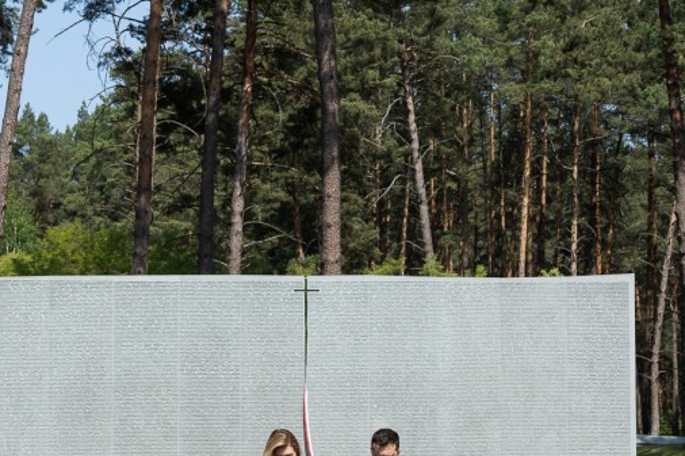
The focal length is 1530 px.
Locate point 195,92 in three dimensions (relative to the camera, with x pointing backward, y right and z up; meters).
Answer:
(-42.05, -4.06, 3.75)

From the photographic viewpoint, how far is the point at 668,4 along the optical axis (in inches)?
1579

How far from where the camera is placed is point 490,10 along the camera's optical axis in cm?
6437

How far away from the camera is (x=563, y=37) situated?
46019 millimetres

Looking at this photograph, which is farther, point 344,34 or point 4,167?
point 344,34

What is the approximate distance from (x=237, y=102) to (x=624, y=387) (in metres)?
21.4

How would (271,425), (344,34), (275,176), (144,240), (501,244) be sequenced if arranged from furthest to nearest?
(501,244)
(275,176)
(344,34)
(144,240)
(271,425)

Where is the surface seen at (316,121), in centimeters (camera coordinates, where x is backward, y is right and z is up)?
(-4531, -79, 318)

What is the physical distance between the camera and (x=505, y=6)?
193ft

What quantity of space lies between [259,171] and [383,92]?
5.35m

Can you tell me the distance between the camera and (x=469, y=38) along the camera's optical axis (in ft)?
187

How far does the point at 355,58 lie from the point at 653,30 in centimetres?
1074

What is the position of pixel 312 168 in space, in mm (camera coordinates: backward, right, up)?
(-56341, -1129, 2201)

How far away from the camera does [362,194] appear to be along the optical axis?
6210cm

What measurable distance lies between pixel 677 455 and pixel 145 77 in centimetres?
1780

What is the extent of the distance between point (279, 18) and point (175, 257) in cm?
1601

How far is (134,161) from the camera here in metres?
55.4

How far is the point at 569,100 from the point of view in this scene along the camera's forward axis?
60619mm

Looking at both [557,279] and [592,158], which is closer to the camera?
[557,279]

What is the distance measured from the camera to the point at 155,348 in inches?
970

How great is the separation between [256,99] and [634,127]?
21.8 m

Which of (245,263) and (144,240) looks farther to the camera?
(245,263)

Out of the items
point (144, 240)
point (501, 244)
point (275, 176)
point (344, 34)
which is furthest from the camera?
point (501, 244)
